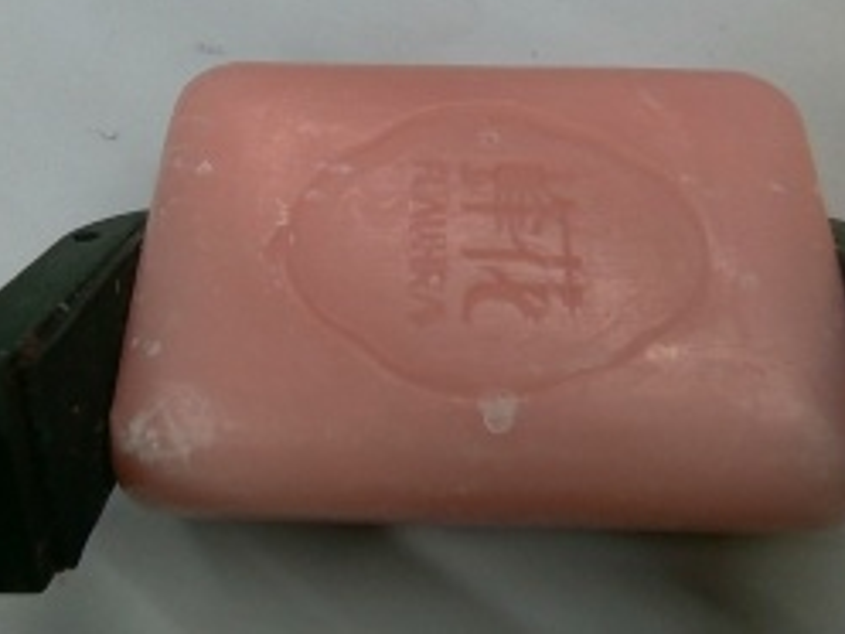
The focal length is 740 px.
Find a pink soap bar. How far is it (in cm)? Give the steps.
Pixel: (488, 318)
Opposite edges: (138, 285), (843, 304)
Size in pixels = √((843 - 138)² + (304 - 285)²) = 705 px
Actual size ≈ 7.1 cm
Depth = focal length · actual size / size in pixels = 740 · 7.1 / 705 = 7.5 cm
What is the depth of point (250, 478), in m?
0.066
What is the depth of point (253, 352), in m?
0.070
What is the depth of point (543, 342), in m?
0.069
